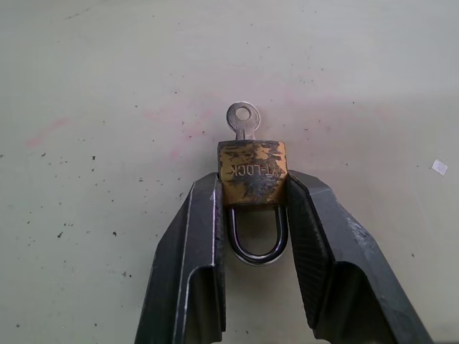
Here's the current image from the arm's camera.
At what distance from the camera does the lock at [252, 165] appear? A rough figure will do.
Approximately 10 cm.

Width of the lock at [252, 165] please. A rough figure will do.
2 cm, roughly.

